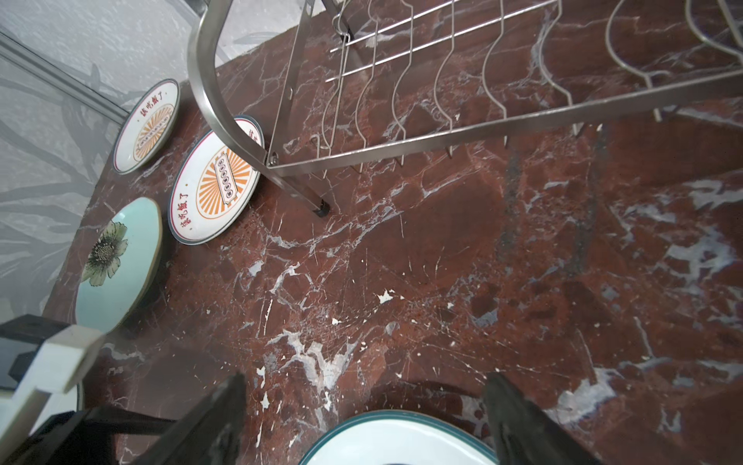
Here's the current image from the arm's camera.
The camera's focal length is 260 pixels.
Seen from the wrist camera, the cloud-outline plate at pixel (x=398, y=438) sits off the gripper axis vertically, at 9.8 cm down.
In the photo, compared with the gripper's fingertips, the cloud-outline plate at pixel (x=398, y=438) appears lower.
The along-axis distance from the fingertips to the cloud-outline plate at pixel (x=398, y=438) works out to 3.4 cm.
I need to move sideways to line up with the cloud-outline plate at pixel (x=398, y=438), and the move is 2.2 cm to the right.
